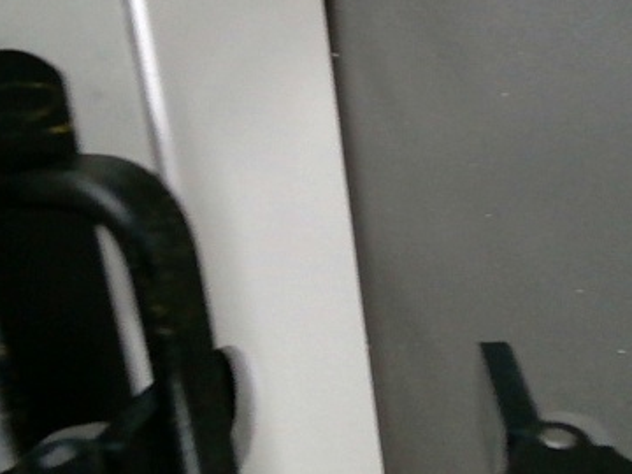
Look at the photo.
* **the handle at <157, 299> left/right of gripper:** left
